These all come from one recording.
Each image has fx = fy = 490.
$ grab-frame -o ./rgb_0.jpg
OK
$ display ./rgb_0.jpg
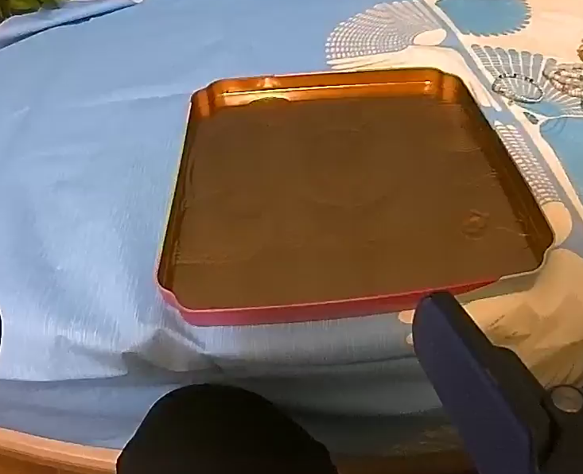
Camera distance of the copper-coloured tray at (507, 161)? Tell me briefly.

Roughly 0.339 m from the viewpoint.

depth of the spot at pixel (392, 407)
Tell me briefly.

Approximately 0.315 m.

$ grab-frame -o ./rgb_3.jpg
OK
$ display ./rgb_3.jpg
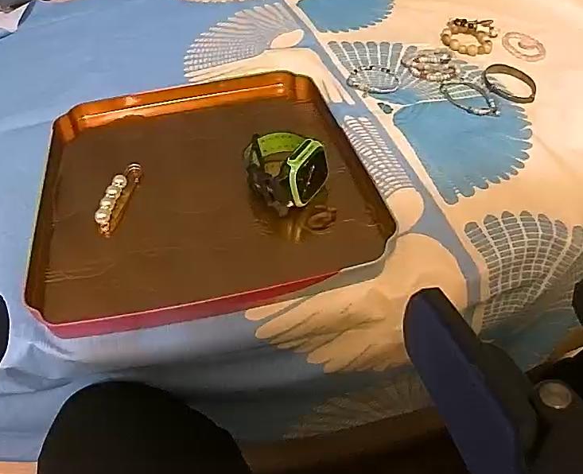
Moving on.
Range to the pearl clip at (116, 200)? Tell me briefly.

About 0.360 m.

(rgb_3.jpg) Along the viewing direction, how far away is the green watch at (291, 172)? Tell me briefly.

Looks like 0.332 m.

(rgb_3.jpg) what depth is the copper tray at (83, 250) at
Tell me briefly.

The copper tray at (83, 250) sits about 0.333 m away.

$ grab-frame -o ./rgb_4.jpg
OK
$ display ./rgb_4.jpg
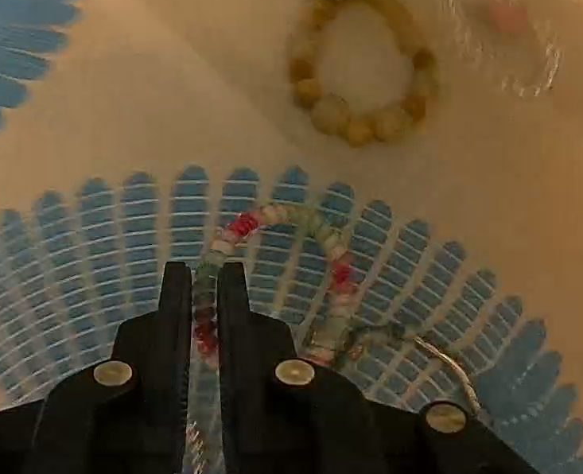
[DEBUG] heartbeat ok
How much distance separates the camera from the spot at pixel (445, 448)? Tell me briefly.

0.070 m.

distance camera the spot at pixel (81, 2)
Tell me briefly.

About 0.170 m from the camera.

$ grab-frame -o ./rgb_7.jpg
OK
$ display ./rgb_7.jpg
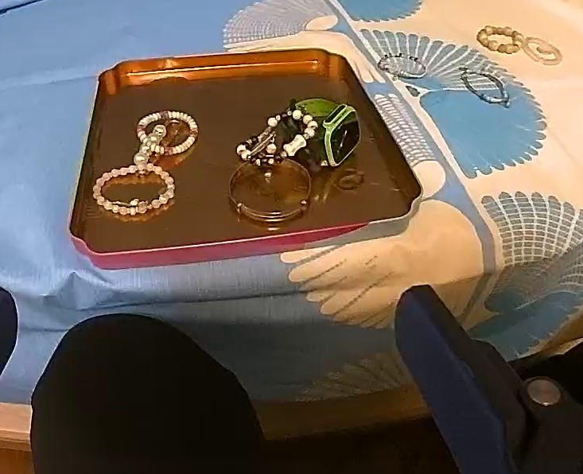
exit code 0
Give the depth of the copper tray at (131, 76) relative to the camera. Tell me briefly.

The copper tray at (131, 76) sits about 0.463 m away.

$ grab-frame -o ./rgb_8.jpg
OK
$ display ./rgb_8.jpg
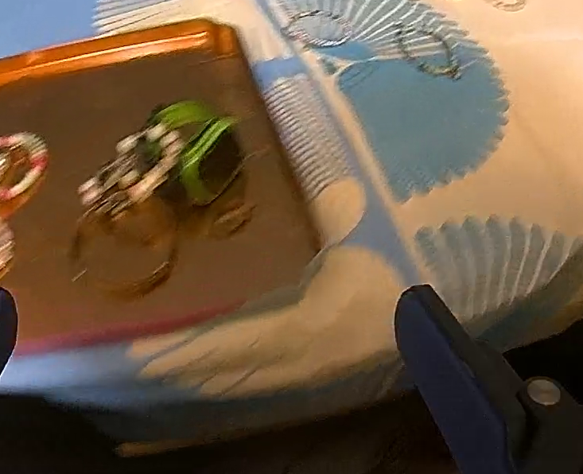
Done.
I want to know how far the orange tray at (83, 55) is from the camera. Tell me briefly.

That's 0.353 m.

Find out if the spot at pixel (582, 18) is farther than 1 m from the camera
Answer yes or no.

No

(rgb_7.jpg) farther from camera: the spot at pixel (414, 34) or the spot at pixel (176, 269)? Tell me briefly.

The spot at pixel (414, 34) is more distant.

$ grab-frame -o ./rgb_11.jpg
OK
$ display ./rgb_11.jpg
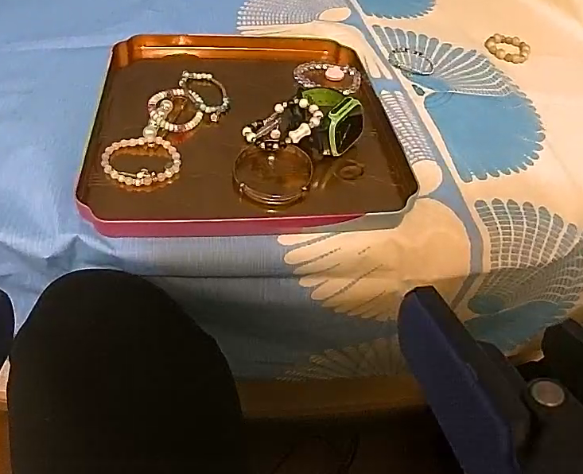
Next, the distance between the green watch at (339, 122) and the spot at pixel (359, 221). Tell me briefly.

Straight line: 0.083 m.

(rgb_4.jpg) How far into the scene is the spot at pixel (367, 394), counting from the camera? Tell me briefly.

0.147 m or so.

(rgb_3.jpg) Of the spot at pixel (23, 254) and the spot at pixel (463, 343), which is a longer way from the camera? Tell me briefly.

The spot at pixel (23, 254).

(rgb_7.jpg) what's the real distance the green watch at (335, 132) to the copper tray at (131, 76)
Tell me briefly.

That's roughly 0.237 m.

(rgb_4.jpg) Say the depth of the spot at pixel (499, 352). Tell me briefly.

0.154 m, roughly.

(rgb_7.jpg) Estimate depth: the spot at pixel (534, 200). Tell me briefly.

Maybe 0.363 m.

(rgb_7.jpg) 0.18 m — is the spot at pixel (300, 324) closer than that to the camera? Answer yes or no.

No

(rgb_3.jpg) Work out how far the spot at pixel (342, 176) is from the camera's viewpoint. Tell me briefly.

Somewhere near 0.380 m.

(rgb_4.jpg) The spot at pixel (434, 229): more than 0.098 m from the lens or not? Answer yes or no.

Yes

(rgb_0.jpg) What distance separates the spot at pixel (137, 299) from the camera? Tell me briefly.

That's 0.289 m.

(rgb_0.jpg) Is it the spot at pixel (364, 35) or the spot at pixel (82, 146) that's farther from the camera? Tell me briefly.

The spot at pixel (364, 35) is the farther one.

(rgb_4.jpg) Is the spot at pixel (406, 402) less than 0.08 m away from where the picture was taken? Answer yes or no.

No

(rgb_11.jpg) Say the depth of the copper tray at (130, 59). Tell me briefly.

I'd say 0.460 m.

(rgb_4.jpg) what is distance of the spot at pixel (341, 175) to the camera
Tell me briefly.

0.163 m, roughly.

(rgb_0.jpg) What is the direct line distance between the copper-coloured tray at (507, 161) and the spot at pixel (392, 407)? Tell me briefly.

I get 0.191 m.

